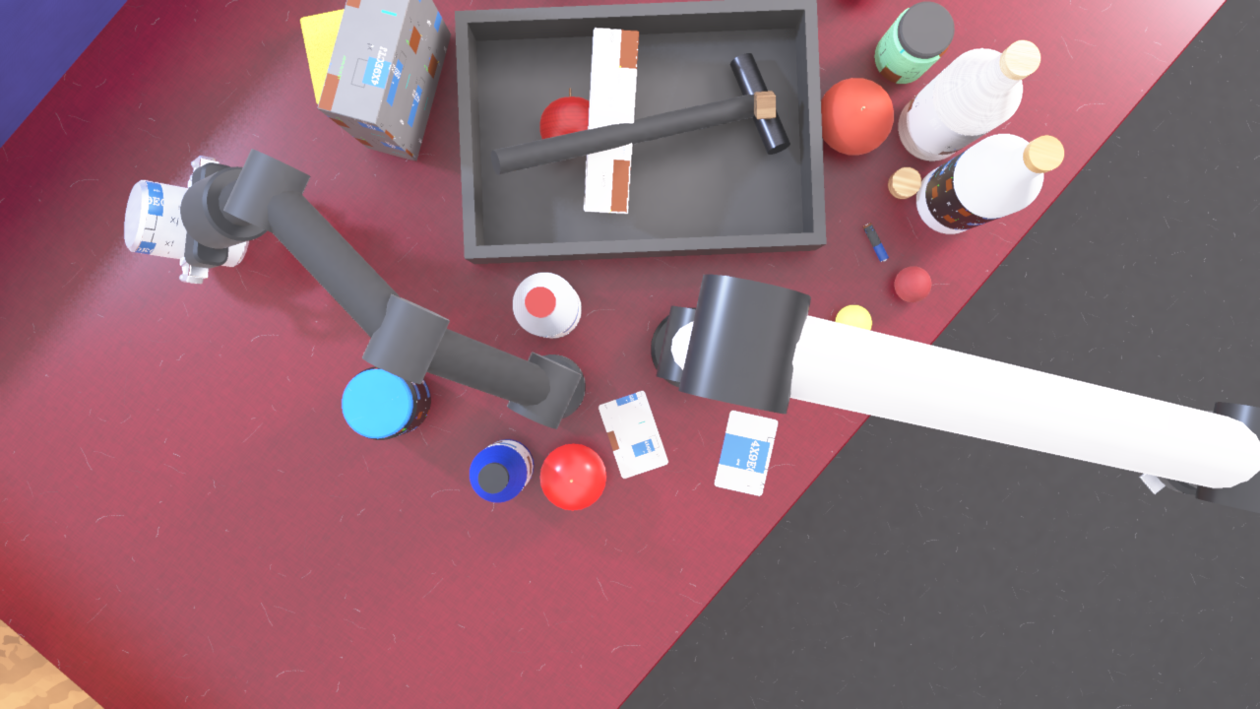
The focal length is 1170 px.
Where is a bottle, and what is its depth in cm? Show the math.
Location: (546, 305)
Edge pixels: (547, 273), (547, 337)
Apparent span = 337 - 273 = 64 px
Actual span ~ 6.4 cm
Distance from the camera = focal length * actual span / apparent span = 1170 * 6.4 / 64 = 117.0 cm
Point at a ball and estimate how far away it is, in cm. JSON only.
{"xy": [913, 284], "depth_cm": 126.4}
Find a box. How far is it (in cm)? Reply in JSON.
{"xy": [386, 73], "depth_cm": 109.3}
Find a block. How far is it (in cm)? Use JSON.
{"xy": [765, 104], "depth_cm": 124.0}
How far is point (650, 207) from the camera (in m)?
1.301
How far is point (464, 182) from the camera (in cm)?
122.9
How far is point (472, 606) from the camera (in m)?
1.303
